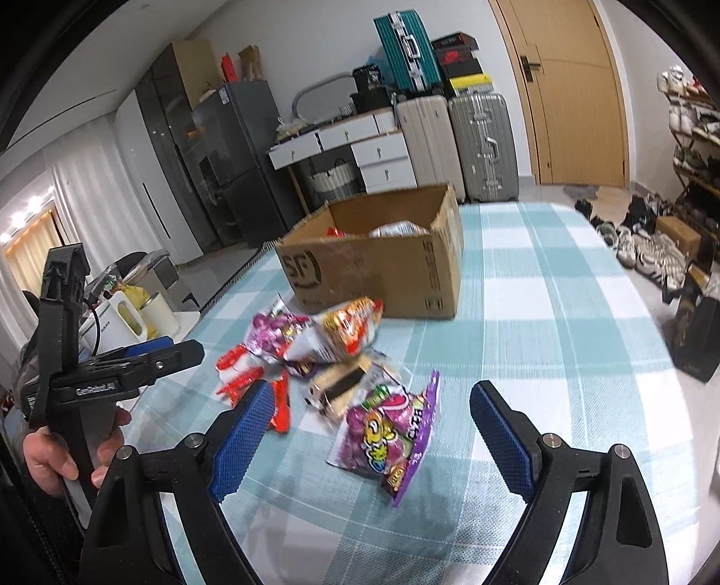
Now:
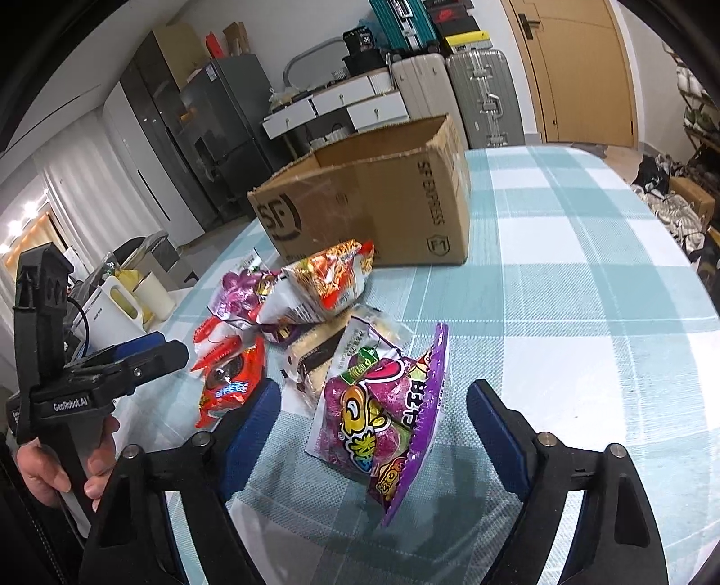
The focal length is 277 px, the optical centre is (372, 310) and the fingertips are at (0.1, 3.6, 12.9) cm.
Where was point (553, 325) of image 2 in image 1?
[519, 369]
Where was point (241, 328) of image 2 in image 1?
[268, 362]
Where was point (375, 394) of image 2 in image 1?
[389, 416]
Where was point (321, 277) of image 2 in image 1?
[345, 329]
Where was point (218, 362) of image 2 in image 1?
[242, 388]
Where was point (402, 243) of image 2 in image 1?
[404, 300]
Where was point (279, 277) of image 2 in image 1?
[307, 324]
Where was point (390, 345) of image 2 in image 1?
[397, 383]
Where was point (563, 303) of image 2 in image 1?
[529, 352]
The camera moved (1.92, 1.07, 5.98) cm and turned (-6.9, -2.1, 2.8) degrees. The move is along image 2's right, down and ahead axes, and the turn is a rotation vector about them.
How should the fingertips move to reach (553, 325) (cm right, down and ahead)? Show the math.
In image 1: (519, 369)
Lens distortion: too large to triangulate
Depth ≈ 16.0 cm
Right of the camera ≈ 12.4 cm
Down from the camera ≈ 1.0 cm
From the fingertips = (right, down, depth) − fingertips = (12.4, 1.0, 16.0) − (0.1, 3.6, 12.9) = (12.3, -2.6, 3.1) cm
Between the fingers? no
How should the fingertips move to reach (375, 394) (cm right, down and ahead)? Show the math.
In image 1: (389, 416)
Lens distortion: small
With the camera's turn undone = (389, 416) rotated by (6.9, 2.1, -2.8) degrees = (403, 378)
Shift in x = 403 − 375 = 28 px
Pixels from centre = 403 − 372 = 31 px
Depth = (focal length × move right − pixels from centre × move ahead) ÷ shift = (277 × 1.92 − 31 × 5.98) ÷ 28 = (531.84 − 185.38) ÷ 28 = 346.46 ÷ 28 = 12.4 cm
Right of the camera = (x − centre x) × depth ÷ focal length = (375 − 372) × 12.4 ÷ 277 = 0.1 cm
Down from the camera = (y − centre y) × depth ÷ focal length = (394 − 310) × 12.4 ÷ 277 = 3.8 cm
From the fingertips = (right, down, depth) − fingertips = (0.1, 3.8, 12.4) − (0.1, 3.6, 12.9) = (0.0, 0.2, -0.5) cm
Between the fingers? yes
